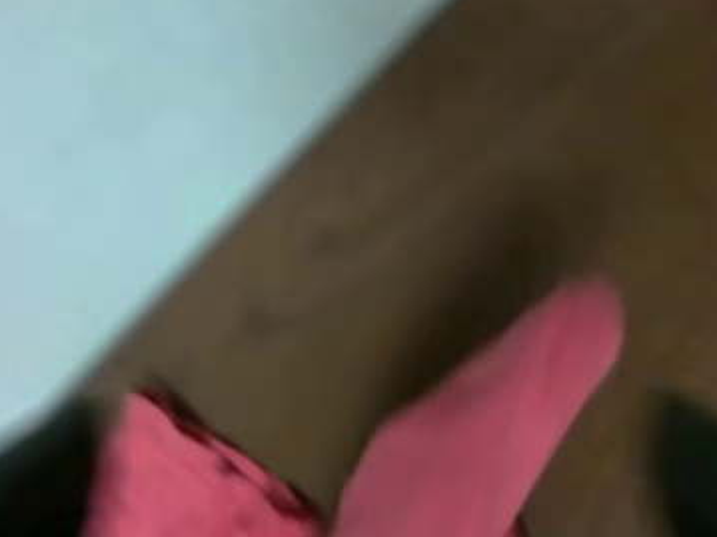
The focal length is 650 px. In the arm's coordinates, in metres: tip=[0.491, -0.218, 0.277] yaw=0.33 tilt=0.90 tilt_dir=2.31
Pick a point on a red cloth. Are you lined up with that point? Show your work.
Red cloth: pixel (190, 510)
Spot straight below the gripper: (621, 458)
Offset right in the image ≈ -0.278 m
Offset up in the image ≈ -0.032 m
Image right, in the arm's axes = (cos(yaw), sin(yaw)) = (cos(0.33), sin(0.33)) = (0.946, 0.324)
Image up, in the arm's axes = (-sin(yaw), cos(yaw)) = (-0.324, 0.946)
Move = offset right * image right + offset up * image up = -0.278 * (0.946, 0.324) + (-0.032) * (-0.324, 0.946) = (-0.253, -0.120) m
New position = tip + move = (0.491, -0.218) + (-0.253, -0.120) = (0.238, -0.338) m
Length of the move = sqrt((-0.253)^2 + (-0.120)^2) = 0.280 m
Lined up (within 0.02 m)? 0.280 >= 0.02, so no
